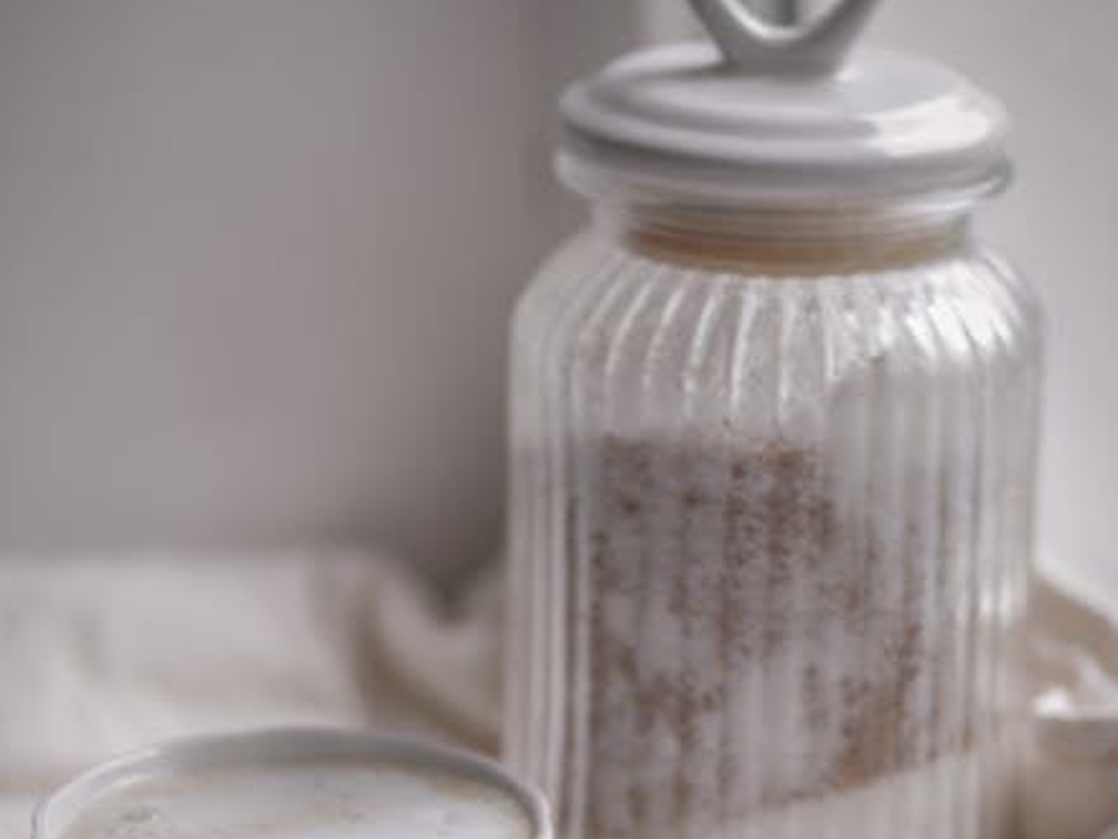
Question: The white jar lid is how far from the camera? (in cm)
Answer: Approx. 84.6 centimeters

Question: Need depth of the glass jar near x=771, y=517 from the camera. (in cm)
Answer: Approx. 84.6 centimeters

